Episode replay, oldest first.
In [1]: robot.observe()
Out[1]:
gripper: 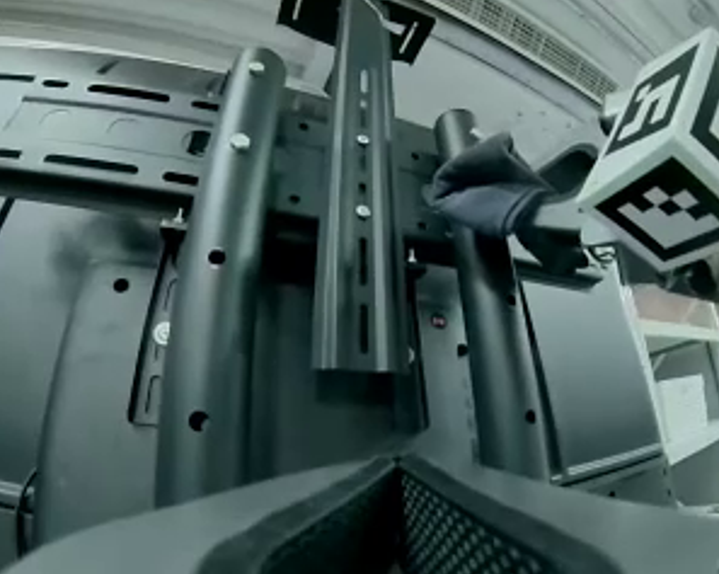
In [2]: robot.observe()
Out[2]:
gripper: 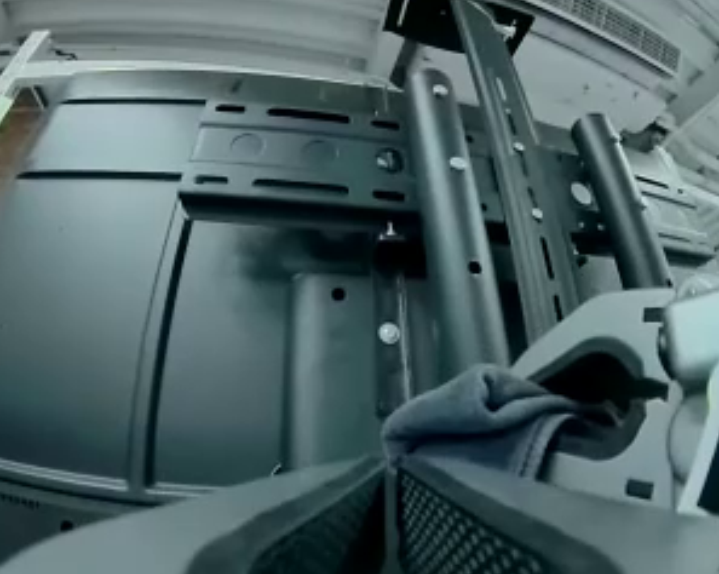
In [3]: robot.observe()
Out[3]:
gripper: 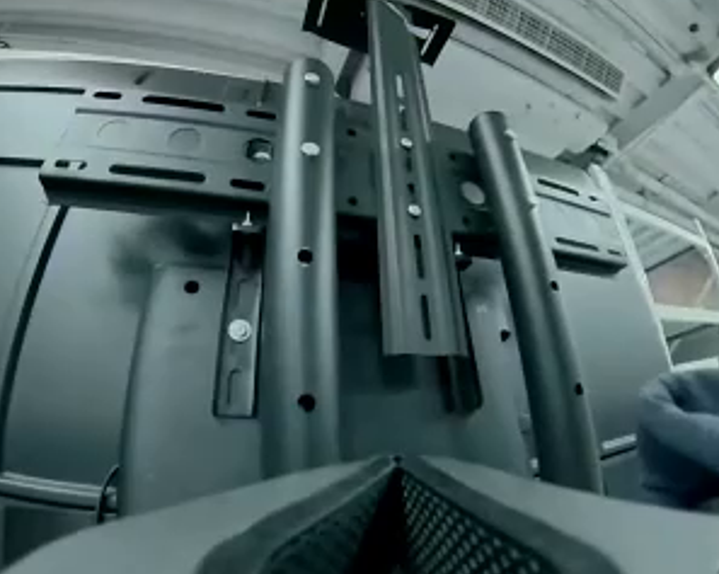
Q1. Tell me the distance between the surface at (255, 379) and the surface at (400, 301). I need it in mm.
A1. 130 millimeters

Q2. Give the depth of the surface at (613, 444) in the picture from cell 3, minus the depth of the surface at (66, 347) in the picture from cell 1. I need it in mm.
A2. 143 millimeters

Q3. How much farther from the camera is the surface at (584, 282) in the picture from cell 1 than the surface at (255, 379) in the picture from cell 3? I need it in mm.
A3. 130 millimeters

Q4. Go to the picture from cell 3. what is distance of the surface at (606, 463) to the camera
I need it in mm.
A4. 352 millimeters

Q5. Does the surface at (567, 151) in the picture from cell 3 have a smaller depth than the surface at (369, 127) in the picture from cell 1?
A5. no

